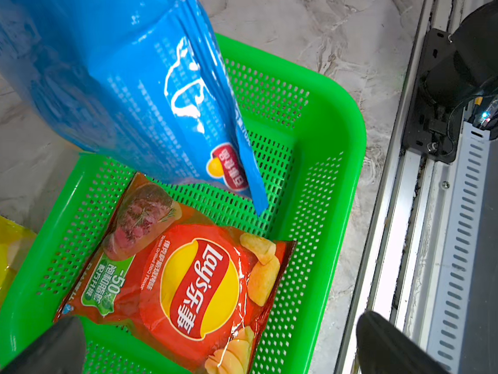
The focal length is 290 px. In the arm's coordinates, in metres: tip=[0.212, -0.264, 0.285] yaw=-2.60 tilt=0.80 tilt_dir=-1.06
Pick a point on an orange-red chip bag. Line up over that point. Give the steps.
Orange-red chip bag: at (182, 278)
Spot straight below the gripper: (212, 290)
Gap right in the picture ≈ -0.029 m
Gap up in the picture ≈ 0.010 m
Picture right, in the arm's axes = (cos(yaw), sin(yaw)) = (cos(-2.60), sin(-2.60)) = (-0.857, -0.516)
Picture up, in the arm's axes = (-sin(yaw), cos(yaw)) = (0.516, -0.857)
Move = gap right × picture right + gap up × picture up = -0.029 × (-0.857, -0.516) + 0.010 × (0.516, -0.857) = (0.030, 0.006) m
Target = tip + move = (0.212, -0.264) + (0.030, 0.006) = (0.242, -0.258) m
Length of the move = √(0.030² + 0.006²) = 0.031 m
Lined up already (within 0.02 m)? 0.031 ≥ 0.02, so no
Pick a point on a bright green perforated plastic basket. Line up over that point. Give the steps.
Bright green perforated plastic basket: at (303, 118)
Spot straight below the gripper: (212, 290)
Gap right in the picture ≈ 0.112 m
Gap up in the picture ≈ 0.181 m
Picture right, in the arm's axes = (cos(yaw), sin(yaw)) = (cos(-2.60), sin(-2.60)) = (-0.857, -0.516)
Picture up, in the arm's axes = (-sin(yaw), cos(yaw)) = (0.516, -0.857)
Move = gap right × picture right + gap up × picture up = 0.112 × (-0.857, -0.516) + 0.181 × (0.516, -0.857) = (-0.003, -0.213) m
Target = tip + move = (0.212, -0.264) + (-0.003, -0.213) = (0.209, -0.477) m
Length of the move = √((-0.003)² + (-0.213)²) = 0.213 m
Lined up already (within 0.02 m)? 0.213 ≥ 0.02, so no
